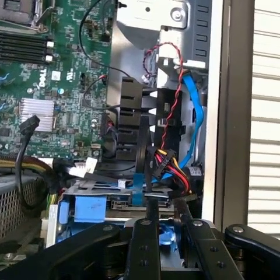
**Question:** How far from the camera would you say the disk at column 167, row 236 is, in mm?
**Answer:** 224

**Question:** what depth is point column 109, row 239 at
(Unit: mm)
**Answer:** 96

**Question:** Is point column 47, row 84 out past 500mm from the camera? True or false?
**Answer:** False

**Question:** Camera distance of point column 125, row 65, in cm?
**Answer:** 36.4

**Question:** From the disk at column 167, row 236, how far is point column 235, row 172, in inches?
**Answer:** 3.6

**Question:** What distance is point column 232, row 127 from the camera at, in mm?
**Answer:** 205

